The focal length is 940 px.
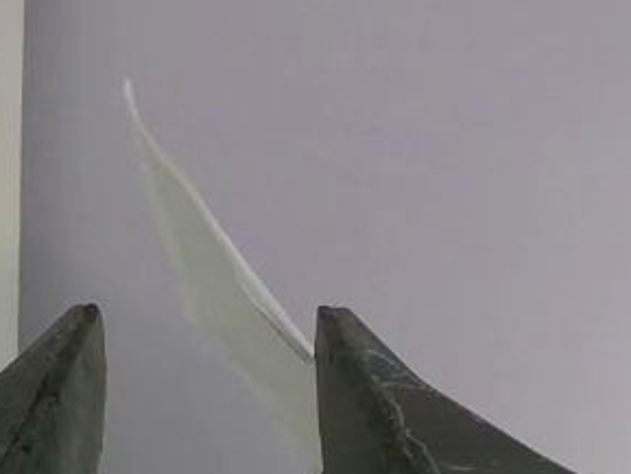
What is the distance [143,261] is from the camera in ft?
2.864

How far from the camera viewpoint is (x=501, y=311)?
85.6cm

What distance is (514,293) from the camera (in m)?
0.854

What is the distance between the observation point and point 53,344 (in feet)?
0.394

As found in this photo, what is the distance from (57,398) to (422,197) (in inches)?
30.20

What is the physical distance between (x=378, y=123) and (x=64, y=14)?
12.34 inches

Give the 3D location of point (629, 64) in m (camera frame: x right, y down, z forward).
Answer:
(0.269, -0.150, 0.838)

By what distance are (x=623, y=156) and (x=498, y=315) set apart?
0.175 m

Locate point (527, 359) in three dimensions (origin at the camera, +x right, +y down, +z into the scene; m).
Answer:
(0.184, 0.108, 0.856)

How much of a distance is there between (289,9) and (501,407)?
40.5 cm

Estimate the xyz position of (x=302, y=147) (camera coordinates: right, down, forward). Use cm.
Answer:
(-1.4, -8.2, 86.0)

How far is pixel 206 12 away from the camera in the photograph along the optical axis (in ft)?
2.817

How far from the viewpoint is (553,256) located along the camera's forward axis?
850 mm

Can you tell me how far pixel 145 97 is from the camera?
34.10 inches

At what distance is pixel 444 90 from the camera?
0.849m

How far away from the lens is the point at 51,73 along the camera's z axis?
0.869 meters

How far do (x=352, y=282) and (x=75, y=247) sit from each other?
0.863 feet

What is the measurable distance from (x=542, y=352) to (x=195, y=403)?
31.7cm
